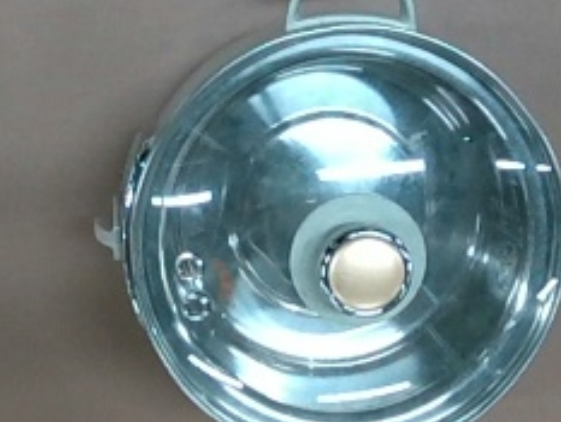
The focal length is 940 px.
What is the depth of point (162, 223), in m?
0.52
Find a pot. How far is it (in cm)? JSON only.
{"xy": [338, 230], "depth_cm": 46.4}
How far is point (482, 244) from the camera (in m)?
0.57
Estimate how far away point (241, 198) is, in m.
0.60
